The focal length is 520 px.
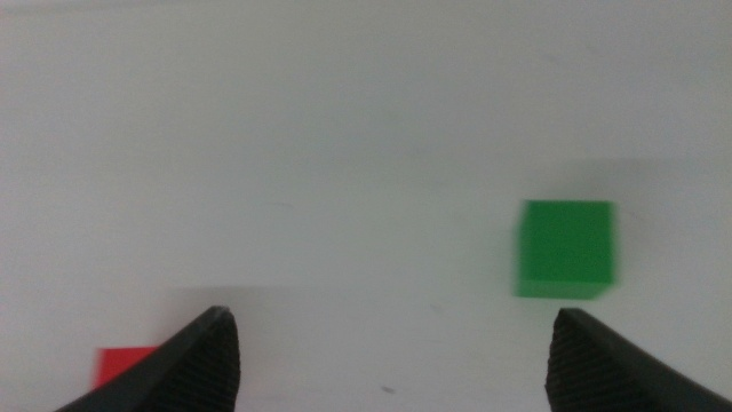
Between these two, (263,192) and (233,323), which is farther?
(263,192)

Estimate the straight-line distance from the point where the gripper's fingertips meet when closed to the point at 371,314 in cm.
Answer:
23.8

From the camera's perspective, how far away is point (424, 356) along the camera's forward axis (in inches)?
13.34

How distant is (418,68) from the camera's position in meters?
0.416

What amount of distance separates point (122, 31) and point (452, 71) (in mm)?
291

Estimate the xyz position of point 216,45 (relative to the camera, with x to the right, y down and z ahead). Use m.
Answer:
(-0.126, -0.135, 0.439)

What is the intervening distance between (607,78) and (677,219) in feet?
0.387

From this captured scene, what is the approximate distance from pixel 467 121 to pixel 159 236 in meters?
0.248

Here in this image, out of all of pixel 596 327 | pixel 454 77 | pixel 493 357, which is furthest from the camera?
pixel 454 77

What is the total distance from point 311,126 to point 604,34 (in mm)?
240

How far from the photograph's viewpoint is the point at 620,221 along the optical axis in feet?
1.150

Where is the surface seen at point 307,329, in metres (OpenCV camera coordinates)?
(-0.041, 0.085, 0.355)

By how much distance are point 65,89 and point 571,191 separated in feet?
1.376

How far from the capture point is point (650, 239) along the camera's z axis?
0.343 m

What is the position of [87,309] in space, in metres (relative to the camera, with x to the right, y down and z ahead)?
(-0.204, 0.077, 0.381)

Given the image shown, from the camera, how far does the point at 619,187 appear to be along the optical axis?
1.175ft

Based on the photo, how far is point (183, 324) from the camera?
1.205 ft

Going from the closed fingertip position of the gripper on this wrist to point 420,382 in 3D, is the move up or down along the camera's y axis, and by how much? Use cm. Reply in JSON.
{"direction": "down", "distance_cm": 8.3}

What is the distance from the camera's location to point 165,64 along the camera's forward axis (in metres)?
0.440

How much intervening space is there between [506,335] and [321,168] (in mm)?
177

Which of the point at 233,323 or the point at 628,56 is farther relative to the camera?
the point at 628,56

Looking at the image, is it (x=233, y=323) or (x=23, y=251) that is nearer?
(x=233, y=323)

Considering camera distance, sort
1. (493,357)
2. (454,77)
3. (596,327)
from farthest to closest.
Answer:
(454,77), (493,357), (596,327)

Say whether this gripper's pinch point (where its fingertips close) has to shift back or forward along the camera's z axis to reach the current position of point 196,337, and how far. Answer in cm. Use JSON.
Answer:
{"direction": "back", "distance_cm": 2.2}

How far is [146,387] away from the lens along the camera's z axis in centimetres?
7.9

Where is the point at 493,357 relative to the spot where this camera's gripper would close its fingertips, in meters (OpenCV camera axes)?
(0.075, 0.067, 0.215)

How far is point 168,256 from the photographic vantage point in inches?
15.14
